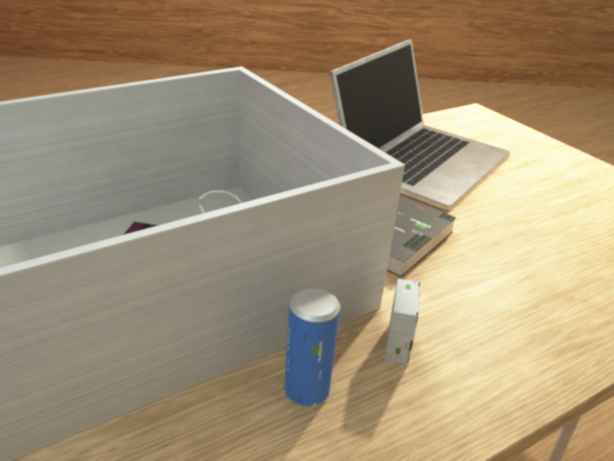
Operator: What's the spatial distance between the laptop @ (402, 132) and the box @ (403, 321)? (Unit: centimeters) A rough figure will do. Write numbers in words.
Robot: Sixty-seven centimetres.
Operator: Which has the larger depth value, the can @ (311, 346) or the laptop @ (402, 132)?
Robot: The laptop.
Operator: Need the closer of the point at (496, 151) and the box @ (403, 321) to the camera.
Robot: The box @ (403, 321).
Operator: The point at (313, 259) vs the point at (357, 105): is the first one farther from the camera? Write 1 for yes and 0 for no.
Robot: 0
